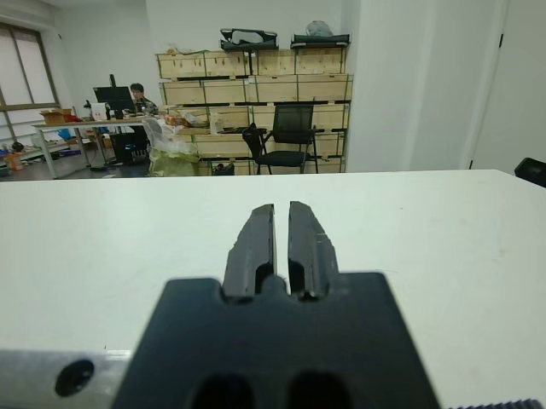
[request] The point at (113, 204): more than 100 cm from the lens or not?
[reply] No.
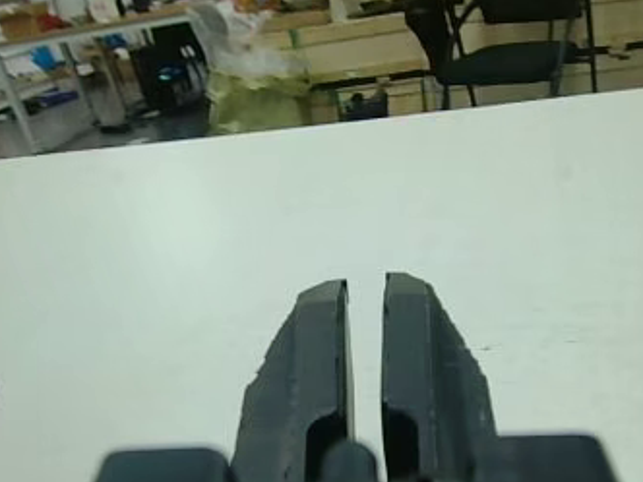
[request] The point at (68, 177): more than 30 cm from the lens or not?
[reply] Yes.
